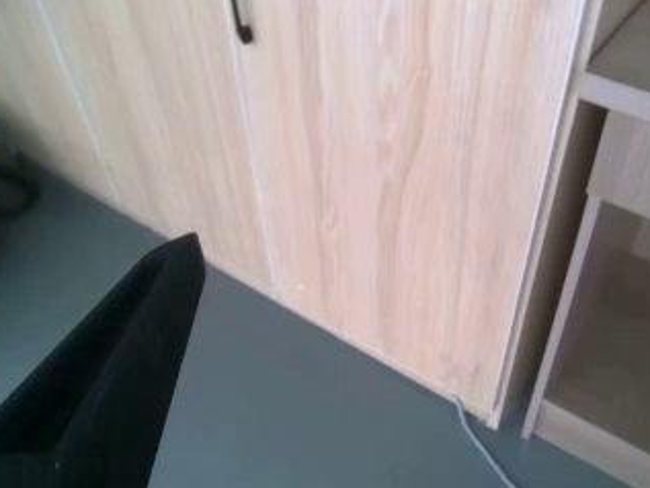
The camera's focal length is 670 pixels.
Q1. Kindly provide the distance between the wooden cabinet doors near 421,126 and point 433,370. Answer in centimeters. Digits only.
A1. 44.8

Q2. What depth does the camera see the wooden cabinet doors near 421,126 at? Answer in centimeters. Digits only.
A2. 77.8

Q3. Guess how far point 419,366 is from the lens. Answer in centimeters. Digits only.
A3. 108.0

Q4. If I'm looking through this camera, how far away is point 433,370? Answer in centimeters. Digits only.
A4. 106.4

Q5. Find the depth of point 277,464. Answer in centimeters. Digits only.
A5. 109.5

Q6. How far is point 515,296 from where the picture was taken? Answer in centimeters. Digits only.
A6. 84.8

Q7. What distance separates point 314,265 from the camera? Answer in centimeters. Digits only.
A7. 108.9

